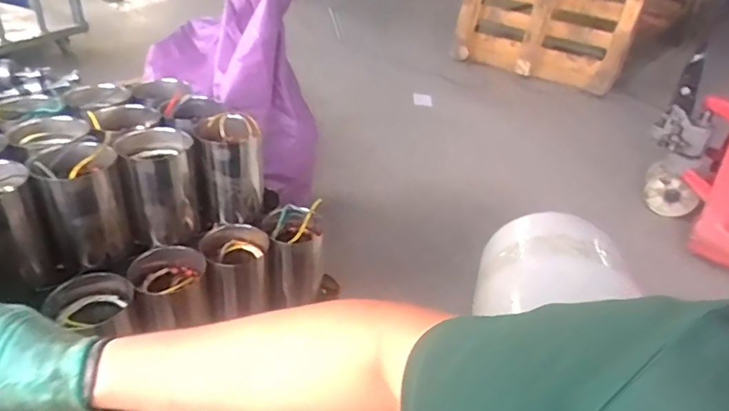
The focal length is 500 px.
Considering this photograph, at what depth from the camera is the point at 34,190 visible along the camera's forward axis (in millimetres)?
560

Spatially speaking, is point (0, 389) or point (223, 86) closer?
point (0, 389)

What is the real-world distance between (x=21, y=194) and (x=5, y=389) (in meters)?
0.274

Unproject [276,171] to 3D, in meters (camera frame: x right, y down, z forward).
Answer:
(-0.212, -0.082, 1.206)

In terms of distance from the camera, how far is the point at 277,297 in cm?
75.5

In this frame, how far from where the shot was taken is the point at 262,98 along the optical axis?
1.096m

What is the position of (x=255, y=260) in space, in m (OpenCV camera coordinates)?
(-0.152, 0.077, 0.699)

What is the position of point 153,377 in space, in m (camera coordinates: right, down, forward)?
(-0.176, 0.143, 0.415)

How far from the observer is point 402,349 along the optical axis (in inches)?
16.03

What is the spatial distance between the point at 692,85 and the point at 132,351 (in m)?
1.820

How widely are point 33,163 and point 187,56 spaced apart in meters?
0.746

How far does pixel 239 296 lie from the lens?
702 mm

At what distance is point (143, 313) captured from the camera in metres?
0.611

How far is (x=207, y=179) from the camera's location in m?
0.686

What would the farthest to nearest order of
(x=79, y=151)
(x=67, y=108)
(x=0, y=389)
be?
(x=67, y=108)
(x=79, y=151)
(x=0, y=389)

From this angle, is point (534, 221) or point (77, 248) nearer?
point (77, 248)

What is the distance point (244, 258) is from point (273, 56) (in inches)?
21.49

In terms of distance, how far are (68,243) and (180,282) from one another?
137mm

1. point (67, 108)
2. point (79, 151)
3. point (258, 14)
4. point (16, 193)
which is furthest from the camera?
point (258, 14)

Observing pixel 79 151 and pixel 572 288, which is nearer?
pixel 79 151

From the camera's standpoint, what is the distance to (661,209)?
6.045 ft

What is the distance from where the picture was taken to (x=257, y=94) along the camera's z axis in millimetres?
1058

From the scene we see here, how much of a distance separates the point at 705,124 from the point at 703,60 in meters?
0.254
